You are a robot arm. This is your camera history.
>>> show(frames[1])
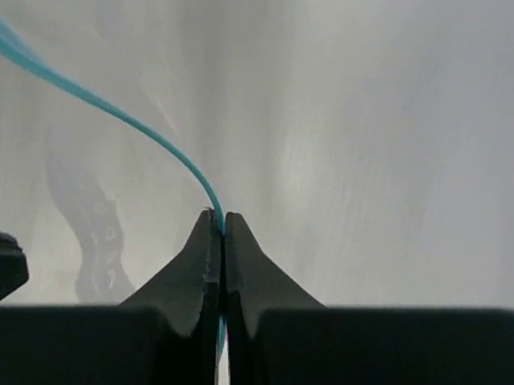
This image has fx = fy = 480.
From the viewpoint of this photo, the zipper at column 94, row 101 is 11.6 inches away.
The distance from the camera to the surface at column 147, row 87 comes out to 11.6 inches.
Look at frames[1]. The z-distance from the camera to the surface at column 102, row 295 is 12.4 inches.
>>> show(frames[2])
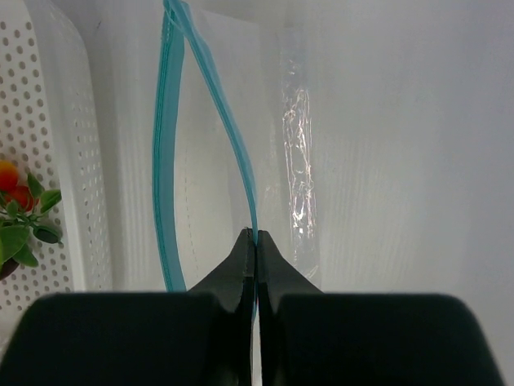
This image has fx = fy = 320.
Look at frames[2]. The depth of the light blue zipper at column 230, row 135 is 10.8 inches.
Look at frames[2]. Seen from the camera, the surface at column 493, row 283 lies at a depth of 11.8 inches.
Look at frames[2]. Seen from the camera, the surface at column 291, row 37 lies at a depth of 10.0 inches.
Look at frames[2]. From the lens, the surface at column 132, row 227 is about 11.8 inches away.
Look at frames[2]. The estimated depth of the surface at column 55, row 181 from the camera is 11.4 inches.
